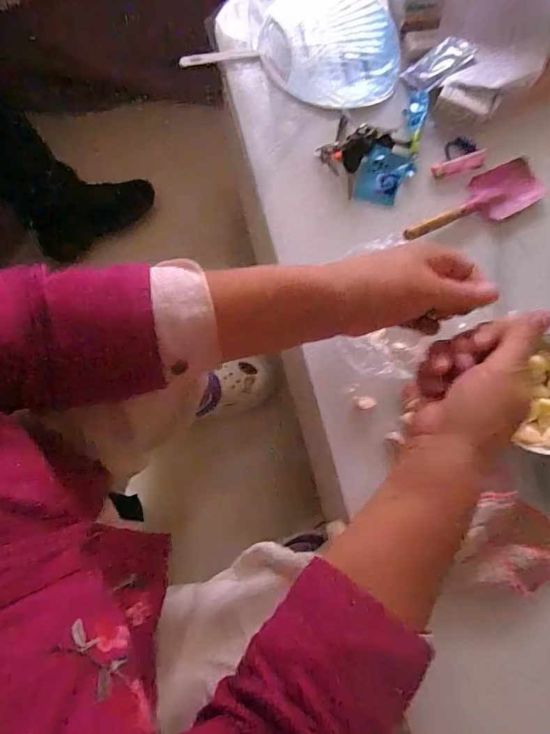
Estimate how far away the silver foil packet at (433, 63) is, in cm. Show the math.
Edge pixels: (405, 85), (471, 43)
True size ≈ 11.0 cm
Size in pixels = √((471 − 405)² + (85 − 43)²) = 78 px
Focal length ≈ 420 px
Depth = focal length × true size ÷ size in pixels = 420 × 11.0 ÷ 78 = 59.2 cm
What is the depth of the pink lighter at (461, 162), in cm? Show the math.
Edge pixels: (430, 173), (486, 156)
True size ≈ 7.9 cm
Size in pixels = √((486 − 430)² + (173 − 156)²) = 59 px
Depth = focal length × true size ÷ size in pixels = 420 × 7.9 ÷ 59 = 56.2 cm
